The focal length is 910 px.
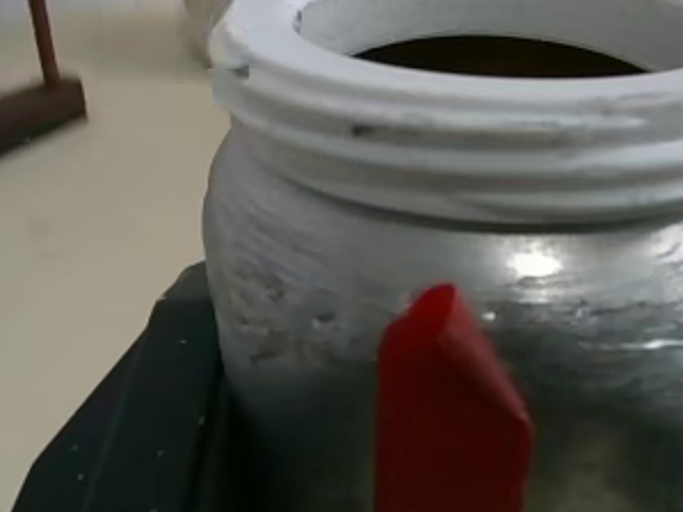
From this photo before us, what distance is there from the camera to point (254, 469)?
0.235 feet

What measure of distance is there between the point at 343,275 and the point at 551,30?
0.033 metres

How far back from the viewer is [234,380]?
0.228 feet

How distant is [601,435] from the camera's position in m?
0.058

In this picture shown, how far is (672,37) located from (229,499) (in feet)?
0.166

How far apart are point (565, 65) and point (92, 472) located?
0.051 metres

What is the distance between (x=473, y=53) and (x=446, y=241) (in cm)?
2.8

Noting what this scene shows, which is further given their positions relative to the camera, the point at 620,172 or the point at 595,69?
the point at 595,69

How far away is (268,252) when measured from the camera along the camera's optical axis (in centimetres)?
6.2

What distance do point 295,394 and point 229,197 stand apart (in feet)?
0.049

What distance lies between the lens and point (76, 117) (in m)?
0.475

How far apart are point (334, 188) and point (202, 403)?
2.0 cm

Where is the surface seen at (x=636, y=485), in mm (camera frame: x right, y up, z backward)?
(20, -16, -60)

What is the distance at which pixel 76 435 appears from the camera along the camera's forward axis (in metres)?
0.069

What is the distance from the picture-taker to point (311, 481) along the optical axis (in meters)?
0.067

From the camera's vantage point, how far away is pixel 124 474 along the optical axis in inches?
2.46

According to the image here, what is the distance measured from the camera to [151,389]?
0.228 ft

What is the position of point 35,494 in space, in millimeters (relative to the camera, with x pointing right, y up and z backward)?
(-21, -17, -65)

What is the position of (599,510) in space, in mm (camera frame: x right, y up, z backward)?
(18, -17, -61)
